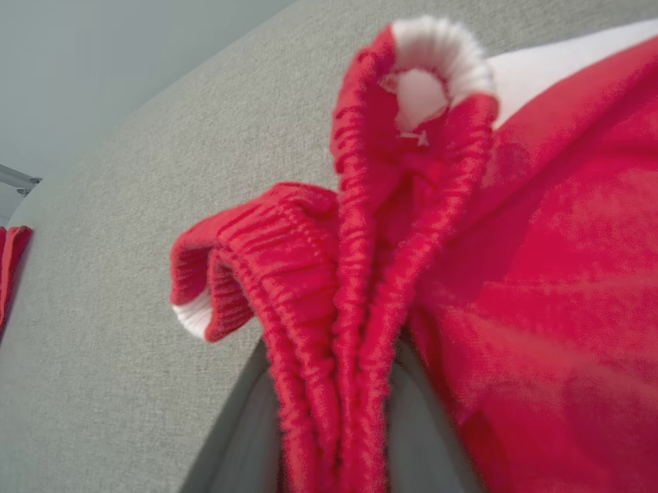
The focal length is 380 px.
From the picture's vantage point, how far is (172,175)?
259 millimetres

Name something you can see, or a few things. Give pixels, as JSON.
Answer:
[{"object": "gathered waistband", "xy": [358, 286]}]

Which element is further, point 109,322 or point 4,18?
point 4,18

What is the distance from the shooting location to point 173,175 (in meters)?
0.259

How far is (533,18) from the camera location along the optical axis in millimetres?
145

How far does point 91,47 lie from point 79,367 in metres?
0.568

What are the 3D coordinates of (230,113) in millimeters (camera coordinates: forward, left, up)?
(243, 64, 86)

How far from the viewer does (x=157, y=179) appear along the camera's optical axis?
269 mm

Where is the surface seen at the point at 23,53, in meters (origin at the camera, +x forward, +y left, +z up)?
(0.584, 0.496, 0.313)

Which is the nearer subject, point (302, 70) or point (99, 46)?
point (302, 70)

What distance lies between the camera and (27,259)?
375mm

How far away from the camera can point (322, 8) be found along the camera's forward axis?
0.743ft

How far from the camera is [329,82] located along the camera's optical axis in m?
0.197

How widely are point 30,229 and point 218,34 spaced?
15.76 inches

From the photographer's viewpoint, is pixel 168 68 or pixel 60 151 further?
pixel 60 151

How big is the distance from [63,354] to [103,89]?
57.6 cm

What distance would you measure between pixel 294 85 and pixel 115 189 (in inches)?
7.32

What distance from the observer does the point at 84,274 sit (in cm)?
28.8
